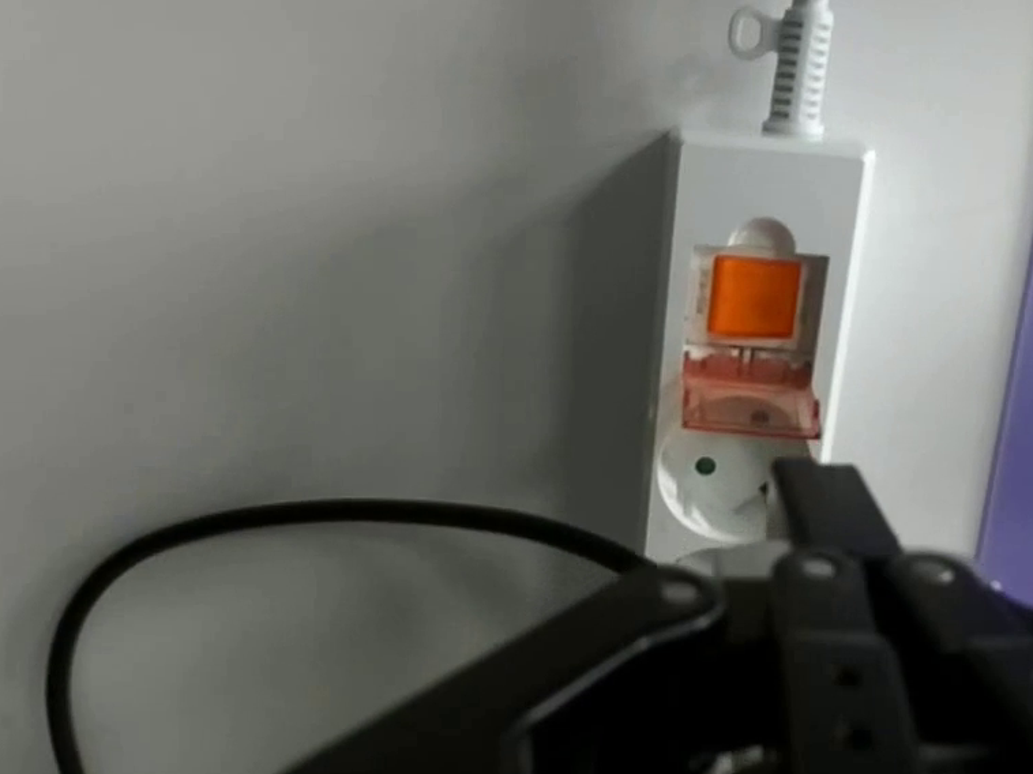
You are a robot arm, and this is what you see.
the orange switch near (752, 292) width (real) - 0.9 inches
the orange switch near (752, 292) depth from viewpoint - 9.8 inches
